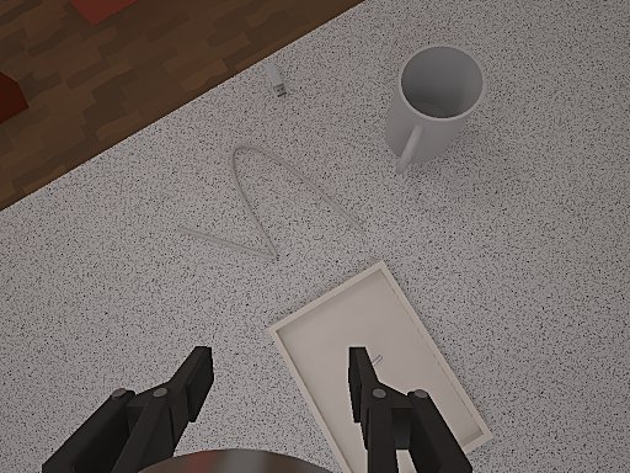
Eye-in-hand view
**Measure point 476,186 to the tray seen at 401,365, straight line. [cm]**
approx. 21.7 centimeters

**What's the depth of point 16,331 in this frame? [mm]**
approx. 388 millimeters

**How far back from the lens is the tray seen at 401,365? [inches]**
approx. 13.6 inches

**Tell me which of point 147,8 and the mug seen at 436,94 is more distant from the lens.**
point 147,8

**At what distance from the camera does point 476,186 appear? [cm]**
approx. 37.4 centimeters

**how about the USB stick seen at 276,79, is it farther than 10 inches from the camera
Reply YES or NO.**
YES

